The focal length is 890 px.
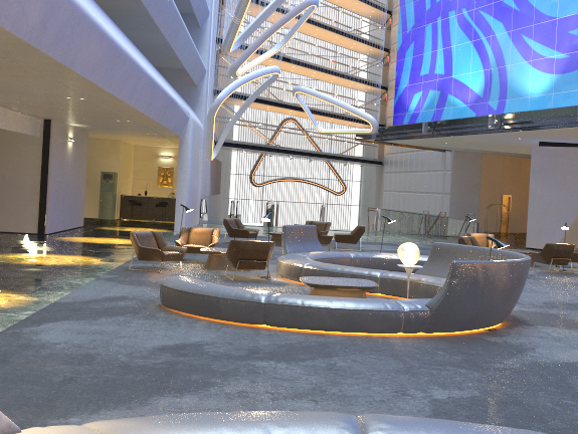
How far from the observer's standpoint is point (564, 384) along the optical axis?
8823 millimetres

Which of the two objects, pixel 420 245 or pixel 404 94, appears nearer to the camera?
pixel 420 245

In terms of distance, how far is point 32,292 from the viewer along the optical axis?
13.6 metres

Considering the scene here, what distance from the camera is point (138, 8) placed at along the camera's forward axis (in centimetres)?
2569

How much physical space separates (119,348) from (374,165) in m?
53.4

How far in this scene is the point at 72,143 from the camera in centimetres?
2946

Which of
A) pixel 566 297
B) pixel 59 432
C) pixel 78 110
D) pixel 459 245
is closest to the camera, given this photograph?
pixel 59 432

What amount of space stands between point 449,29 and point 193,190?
41.5 ft

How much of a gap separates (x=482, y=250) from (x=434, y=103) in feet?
79.2

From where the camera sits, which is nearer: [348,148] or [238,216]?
[238,216]

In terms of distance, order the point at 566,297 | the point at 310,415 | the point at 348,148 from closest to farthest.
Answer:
the point at 310,415, the point at 566,297, the point at 348,148

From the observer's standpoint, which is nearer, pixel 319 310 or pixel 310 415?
pixel 310 415

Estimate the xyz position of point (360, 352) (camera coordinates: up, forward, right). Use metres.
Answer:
(-1.51, 10.00, 0.80)

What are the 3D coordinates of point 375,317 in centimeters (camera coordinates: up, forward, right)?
(-125, 1109, 108)

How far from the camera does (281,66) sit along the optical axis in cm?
5182

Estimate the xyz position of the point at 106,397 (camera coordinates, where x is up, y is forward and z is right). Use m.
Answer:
(-1.47, 7.34, -1.49)

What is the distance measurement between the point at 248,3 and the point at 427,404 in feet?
62.6

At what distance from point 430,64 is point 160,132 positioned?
13847 millimetres

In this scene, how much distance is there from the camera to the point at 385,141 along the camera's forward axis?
40.9 metres

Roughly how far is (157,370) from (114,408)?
1484 millimetres

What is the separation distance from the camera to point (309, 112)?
40519 mm

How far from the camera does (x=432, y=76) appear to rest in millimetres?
38305

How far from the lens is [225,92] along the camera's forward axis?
32.8m
